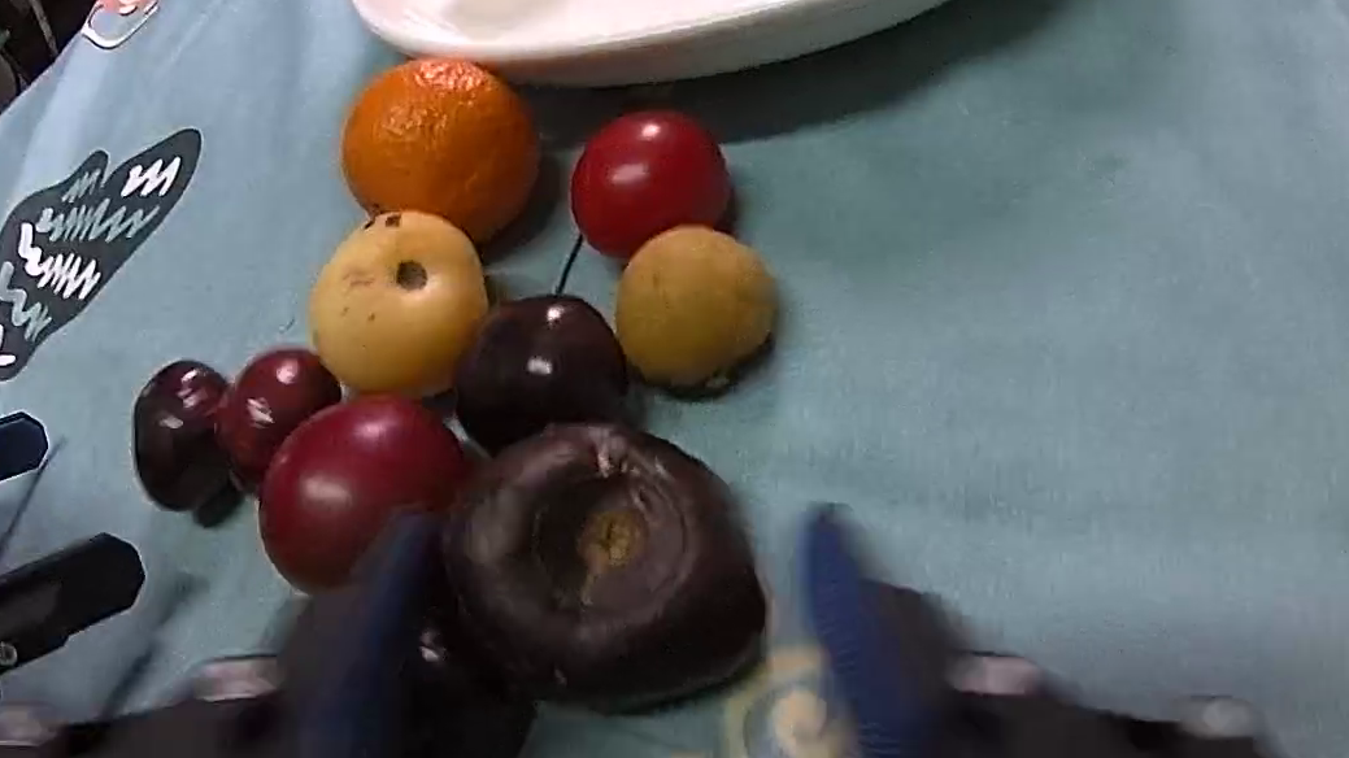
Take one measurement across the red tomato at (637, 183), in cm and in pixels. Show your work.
Real size ≈ 3.2 cm
Edges: (570, 205), (723, 156)
Size in pixels = √((723 - 570)² + (205 - 156)²) = 161 px
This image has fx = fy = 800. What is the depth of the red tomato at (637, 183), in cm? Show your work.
Depth = focal length · real size / size in pixels = 800 · 3.2 / 161 = 15.9 cm
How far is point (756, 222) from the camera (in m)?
0.163
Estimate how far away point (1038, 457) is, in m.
0.115
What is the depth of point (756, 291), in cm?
13.5
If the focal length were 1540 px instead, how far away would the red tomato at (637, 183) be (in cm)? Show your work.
Depth = focal length · real size / size in pixels = 1540 · 3.2 / 161 = 30.6 cm
